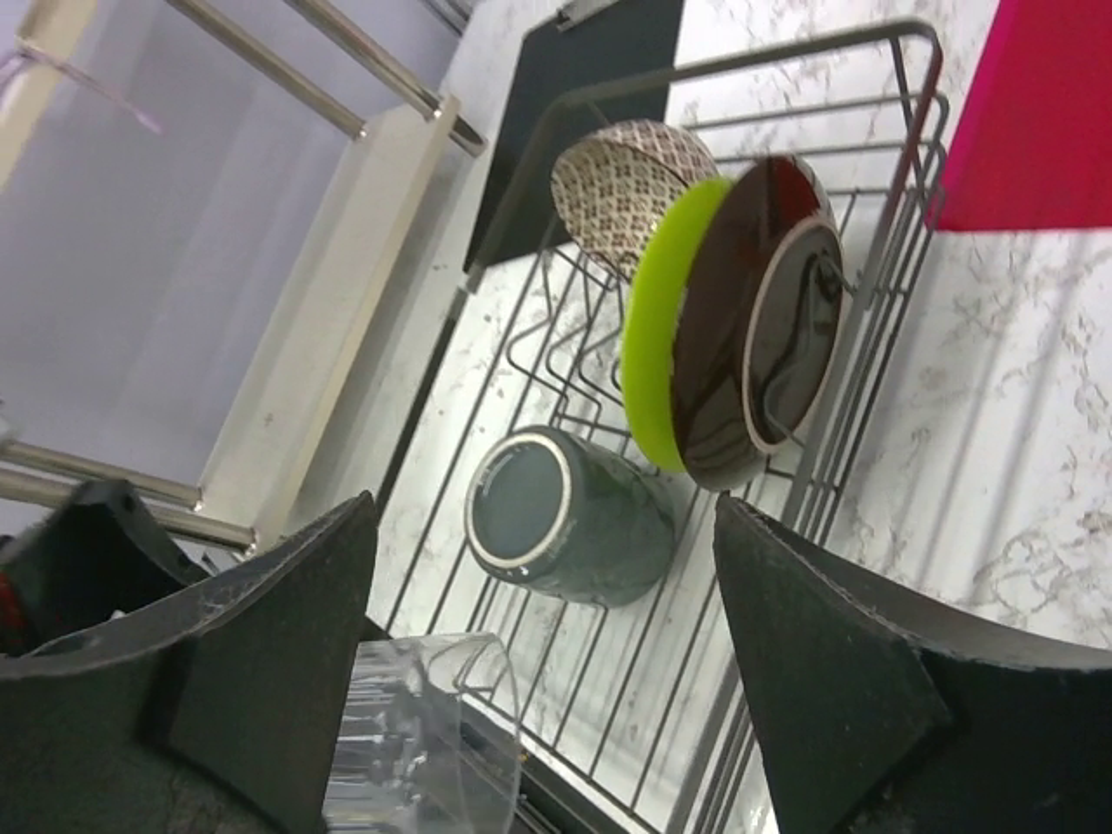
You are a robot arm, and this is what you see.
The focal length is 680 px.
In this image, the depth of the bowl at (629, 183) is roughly 0.412 metres.
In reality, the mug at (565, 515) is 0.081 metres wide.
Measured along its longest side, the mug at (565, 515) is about 0.125 metres.
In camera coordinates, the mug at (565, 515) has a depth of 0.327 metres.
